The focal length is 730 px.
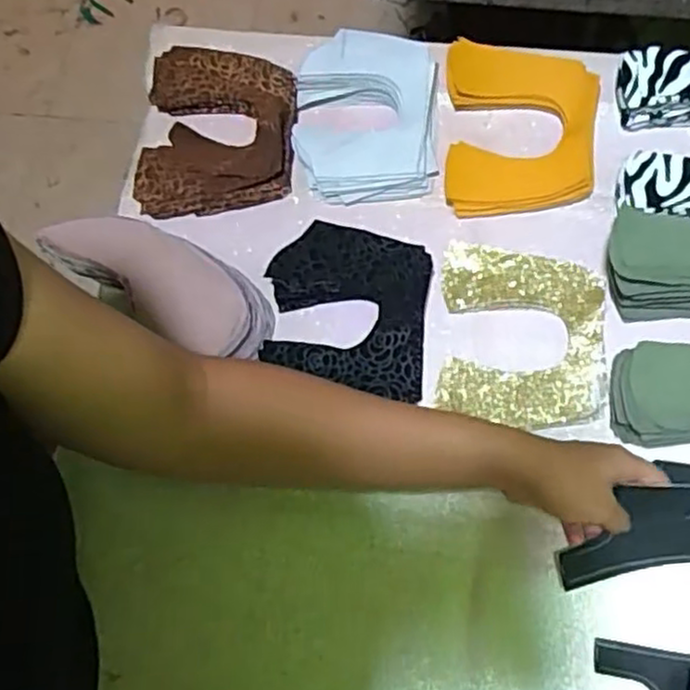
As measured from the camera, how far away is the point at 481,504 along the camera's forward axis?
0.544 m

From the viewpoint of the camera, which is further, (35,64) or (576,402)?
(35,64)

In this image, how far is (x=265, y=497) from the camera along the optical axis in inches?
22.45

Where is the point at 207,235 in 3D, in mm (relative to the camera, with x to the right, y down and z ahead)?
(-121, -99, 663)

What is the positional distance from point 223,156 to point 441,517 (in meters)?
0.370

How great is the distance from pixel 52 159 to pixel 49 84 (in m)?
0.204

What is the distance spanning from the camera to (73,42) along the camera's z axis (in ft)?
5.732

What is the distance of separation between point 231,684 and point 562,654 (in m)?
0.236

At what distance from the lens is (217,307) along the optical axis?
0.578m

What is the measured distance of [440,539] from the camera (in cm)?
54.3

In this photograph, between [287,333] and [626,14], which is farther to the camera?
[626,14]

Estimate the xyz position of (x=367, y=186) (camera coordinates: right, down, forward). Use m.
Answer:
(0.021, -0.139, 0.632)

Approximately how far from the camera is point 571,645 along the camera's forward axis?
505 mm

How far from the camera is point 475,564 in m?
0.533

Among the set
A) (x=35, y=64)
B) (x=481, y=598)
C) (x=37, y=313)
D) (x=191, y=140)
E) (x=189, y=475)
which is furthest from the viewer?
(x=35, y=64)

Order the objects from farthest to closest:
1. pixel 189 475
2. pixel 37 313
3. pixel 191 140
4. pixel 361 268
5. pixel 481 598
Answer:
pixel 191 140 → pixel 361 268 → pixel 481 598 → pixel 189 475 → pixel 37 313

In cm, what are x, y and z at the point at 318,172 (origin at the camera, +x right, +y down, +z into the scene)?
(-2.2, -15.2, 64.0)

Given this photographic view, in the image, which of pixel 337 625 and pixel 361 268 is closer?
pixel 337 625

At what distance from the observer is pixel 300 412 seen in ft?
1.392

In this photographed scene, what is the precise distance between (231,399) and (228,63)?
0.389 m

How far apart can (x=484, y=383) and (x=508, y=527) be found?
112mm

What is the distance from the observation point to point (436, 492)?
0.554 metres

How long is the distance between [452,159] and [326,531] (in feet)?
1.080
